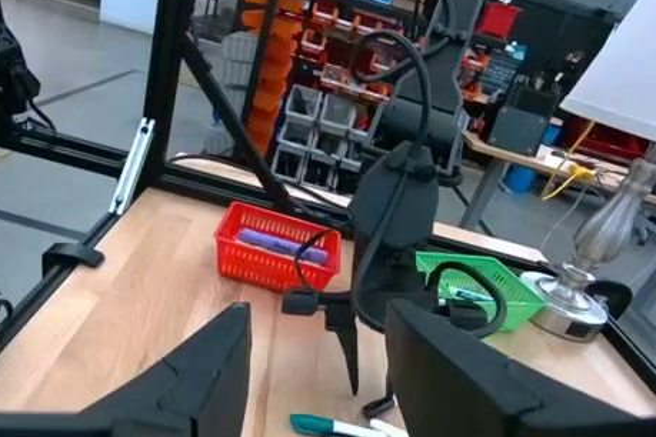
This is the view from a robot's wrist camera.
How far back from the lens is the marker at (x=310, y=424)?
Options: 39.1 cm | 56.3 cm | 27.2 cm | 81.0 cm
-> 39.1 cm
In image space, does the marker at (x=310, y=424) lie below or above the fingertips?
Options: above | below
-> below
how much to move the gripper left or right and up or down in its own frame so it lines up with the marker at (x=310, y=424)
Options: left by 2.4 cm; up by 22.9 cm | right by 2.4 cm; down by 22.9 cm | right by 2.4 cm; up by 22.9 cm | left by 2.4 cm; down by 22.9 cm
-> right by 2.4 cm; down by 22.9 cm
